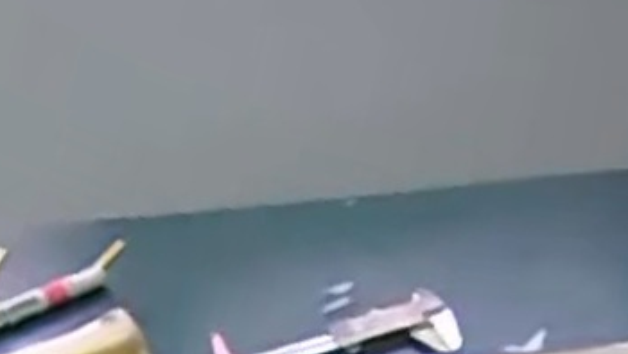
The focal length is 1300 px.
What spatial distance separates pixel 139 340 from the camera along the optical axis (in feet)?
2.545

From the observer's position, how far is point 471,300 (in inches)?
32.51

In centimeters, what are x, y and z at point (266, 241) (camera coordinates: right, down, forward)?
(-3.3, 4.5, 91.6)

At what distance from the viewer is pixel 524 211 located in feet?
2.949

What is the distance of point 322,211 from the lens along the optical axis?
0.936 m

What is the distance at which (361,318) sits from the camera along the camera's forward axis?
800 millimetres

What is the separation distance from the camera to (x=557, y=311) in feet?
2.730

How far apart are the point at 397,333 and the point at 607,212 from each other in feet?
0.628

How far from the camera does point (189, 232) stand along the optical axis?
3.053 ft

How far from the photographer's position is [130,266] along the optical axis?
911mm

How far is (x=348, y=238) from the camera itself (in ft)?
3.017

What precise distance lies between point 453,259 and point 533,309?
7.6 centimetres

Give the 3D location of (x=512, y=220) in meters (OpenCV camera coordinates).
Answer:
(0.137, 0.030, 0.891)

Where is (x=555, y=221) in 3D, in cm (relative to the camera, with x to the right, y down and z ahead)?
(16.6, 3.1, 88.4)
